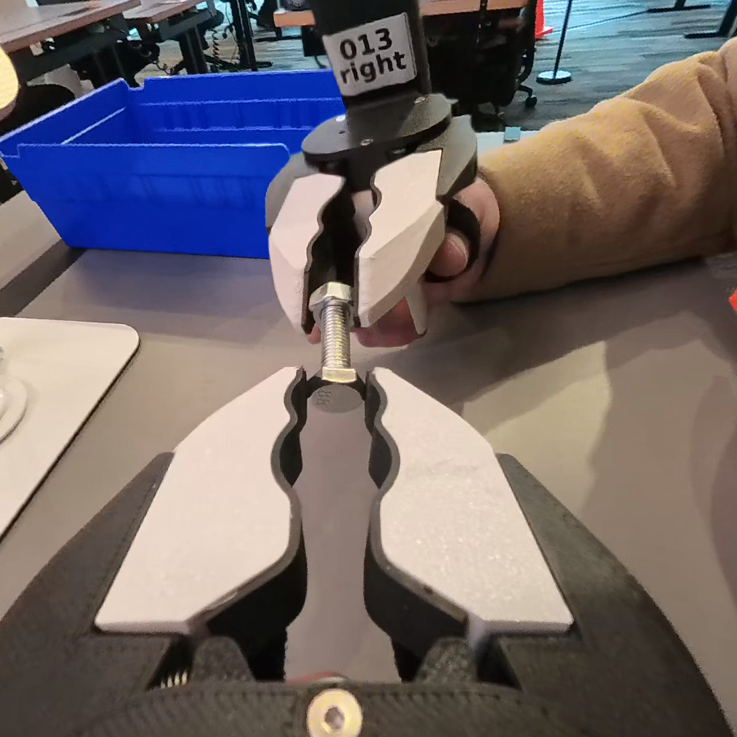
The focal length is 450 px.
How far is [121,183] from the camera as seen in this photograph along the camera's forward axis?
1.271 feet

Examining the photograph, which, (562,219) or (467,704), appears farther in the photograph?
(562,219)

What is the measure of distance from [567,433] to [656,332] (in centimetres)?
11.9

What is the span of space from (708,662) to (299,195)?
257 millimetres

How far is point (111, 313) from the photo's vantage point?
37.4 cm

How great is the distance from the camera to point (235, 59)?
4253 mm

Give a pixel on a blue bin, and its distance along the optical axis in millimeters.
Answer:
(163, 189), 384 millimeters

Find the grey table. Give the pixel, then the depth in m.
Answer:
(612, 425), 0.267 m

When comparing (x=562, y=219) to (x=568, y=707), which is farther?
(x=562, y=219)

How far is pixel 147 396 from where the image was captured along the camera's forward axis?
11.79 inches

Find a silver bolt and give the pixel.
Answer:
[335, 339]

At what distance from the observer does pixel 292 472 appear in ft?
0.332

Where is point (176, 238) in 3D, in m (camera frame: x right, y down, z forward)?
(-0.185, -0.122, 0.425)

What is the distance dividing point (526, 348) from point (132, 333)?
0.975ft

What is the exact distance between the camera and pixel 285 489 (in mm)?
83

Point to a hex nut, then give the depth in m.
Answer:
[329, 293], 0.151 m

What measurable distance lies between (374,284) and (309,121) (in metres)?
0.449

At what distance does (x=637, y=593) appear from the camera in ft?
0.218

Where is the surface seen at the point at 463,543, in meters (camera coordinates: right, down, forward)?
(0.015, 0.029, 0.073)

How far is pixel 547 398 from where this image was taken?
28.5 cm
